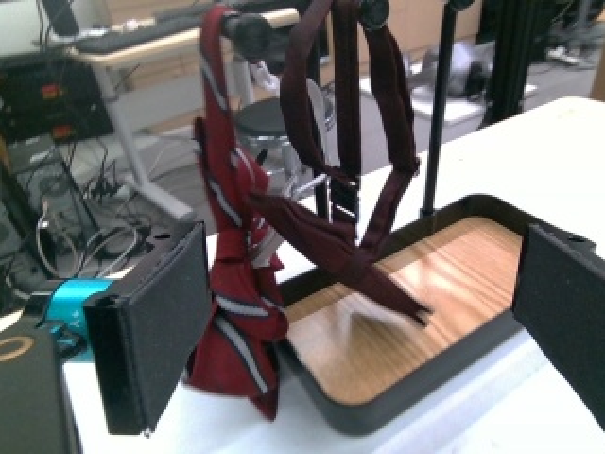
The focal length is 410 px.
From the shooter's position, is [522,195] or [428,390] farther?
[522,195]

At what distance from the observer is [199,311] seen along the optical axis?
9.1cm

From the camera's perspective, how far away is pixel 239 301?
170mm

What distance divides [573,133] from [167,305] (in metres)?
0.53

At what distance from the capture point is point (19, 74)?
2192 mm

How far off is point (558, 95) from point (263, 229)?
2.66m

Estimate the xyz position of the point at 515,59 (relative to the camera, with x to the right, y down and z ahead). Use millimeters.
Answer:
(670, -527, 1254)

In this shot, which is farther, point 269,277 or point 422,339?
point 422,339

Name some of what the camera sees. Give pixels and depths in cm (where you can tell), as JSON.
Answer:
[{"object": "dark red striped tie", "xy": [235, 305]}, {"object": "black rack", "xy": [435, 104], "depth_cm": 25.5}]

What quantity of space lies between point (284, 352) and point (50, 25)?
1.60 meters

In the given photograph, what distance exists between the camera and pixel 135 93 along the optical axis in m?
1.60

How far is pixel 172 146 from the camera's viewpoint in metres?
2.24

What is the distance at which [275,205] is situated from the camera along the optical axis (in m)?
0.18

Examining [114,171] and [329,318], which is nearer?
[329,318]

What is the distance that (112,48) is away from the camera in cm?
116.0

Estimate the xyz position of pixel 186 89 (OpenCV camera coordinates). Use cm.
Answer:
(-48.3, -57.2, 173.3)

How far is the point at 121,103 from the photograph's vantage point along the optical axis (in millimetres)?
1579

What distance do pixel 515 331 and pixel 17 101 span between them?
2683 millimetres
